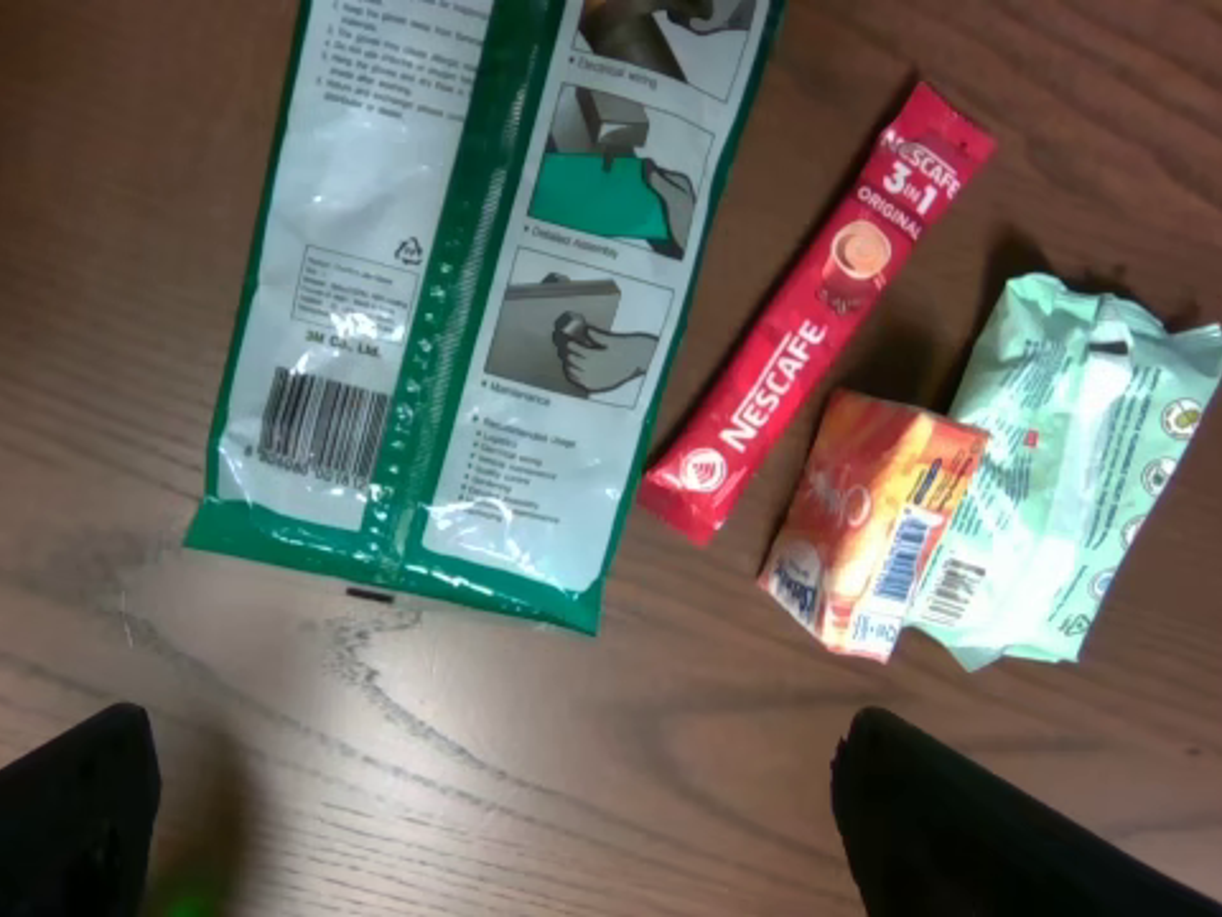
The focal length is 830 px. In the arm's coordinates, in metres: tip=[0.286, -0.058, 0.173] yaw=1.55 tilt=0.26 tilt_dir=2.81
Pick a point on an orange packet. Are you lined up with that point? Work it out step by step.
Orange packet: at (894, 457)
Where the gripper would land: (444, 456)
Offset right in the picture ≈ 0.126 m
Offset up in the picture ≈ 0.007 m
Picture right, in the arm's axes = (cos(yaw), sin(yaw)) = (cos(1.55), sin(1.55)) = (0.021, 1.000)
Picture up, in the arm's axes = (-sin(yaw), cos(yaw)) = (-1.000, 0.021)
Move = offset right * picture right + offset up * picture up = 0.126 * (0.021, 1.000) + 0.007 * (-1.000, 0.021) = (-0.004, 0.126) m
Goal = tip + move = (0.286, -0.058) + (-0.004, 0.126) = (0.282, 0.068) m
Distance to move = sqrt((-0.004)^2 + 0.126^2) = 0.126 m
Lined up (within 0.02 m)? 0.126 >= 0.02, so no
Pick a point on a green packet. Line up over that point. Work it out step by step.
Green packet: at (1085, 390)
Where the gripper would land: (444, 456)
Offset right in the picture ≈ 0.202 m
Offset up in the picture ≈ 0.023 m
Picture right, in the arm's axes = (cos(yaw), sin(yaw)) = (cos(1.55), sin(1.55)) = (0.021, 1.000)
Picture up, in the arm's axes = (-sin(yaw), cos(yaw)) = (-1.000, 0.021)
Move = offset right * picture right + offset up * picture up = 0.202 * (0.021, 1.000) + 0.023 * (-1.000, 0.021) = (-0.019, 0.202) m
Goal = tip + move = (0.286, -0.058) + (-0.019, 0.202) = (0.267, 0.144) m
Distance to move = sqrt((-0.019)^2 + 0.202^2) = 0.203 m
Already lined up (within 0.02 m)? 0.203 >= 0.02, so no
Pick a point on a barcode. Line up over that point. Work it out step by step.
Barcode: at (322, 411)
Where the gripper would land: (444, 456)
Offset right in the picture ≈ -0.037 m
Offset up in the picture ≈ 0.013 m
Picture right, in the arm's axes = (cos(yaw), sin(yaw)) = (cos(1.55), sin(1.55)) = (0.021, 1.000)
Picture up, in the arm's axes = (-sin(yaw), cos(yaw)) = (-1.000, 0.021)
Move = offset right * picture right + offset up * picture up = -0.037 * (0.021, 1.000) + 0.013 * (-1.000, 0.021) = (-0.014, -0.037) m
Goal = tip + move = (0.286, -0.058) + (-0.014, -0.037) = (0.272, -0.095) m
Distance to move = sqrt((-0.014)^2 + (-0.037)^2) = 0.040 m
Already lined up (within 0.02 m)? 0.040 >= 0.02, so no
